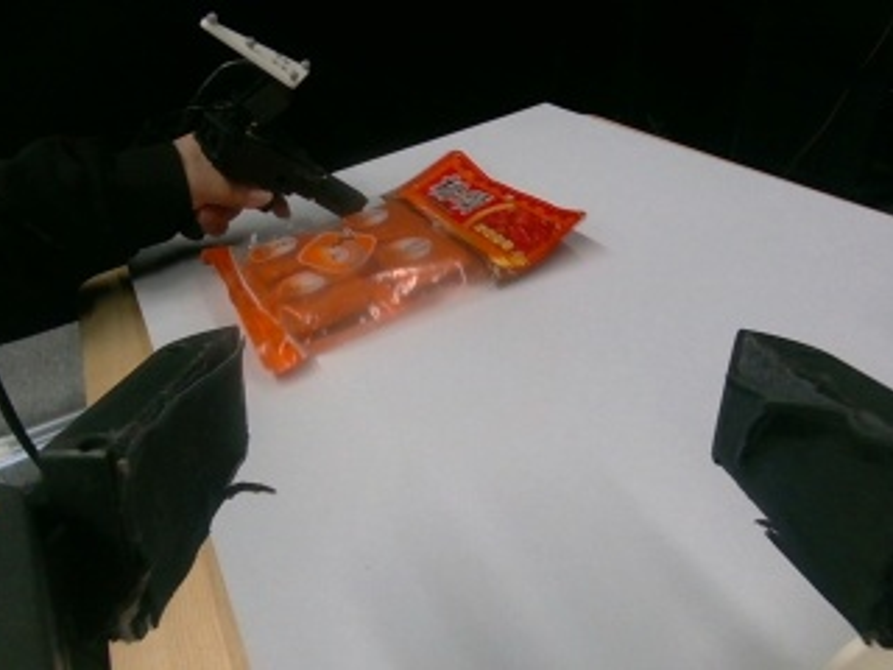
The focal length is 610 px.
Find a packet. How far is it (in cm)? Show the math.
Position in the image: (456, 230)
Opposite edges: (237, 314), (526, 194)
Size in pixels = sqrt((526 - 237)**2 + (314 - 194)**2) = 313 px
Physical size ~ 24.3 cm
Distance from the camera = focal length * physical size / size in pixels = 610 * 24.3 / 313 = 47.4 cm
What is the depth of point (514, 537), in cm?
27.2
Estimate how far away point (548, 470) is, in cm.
29.8
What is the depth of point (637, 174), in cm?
54.4
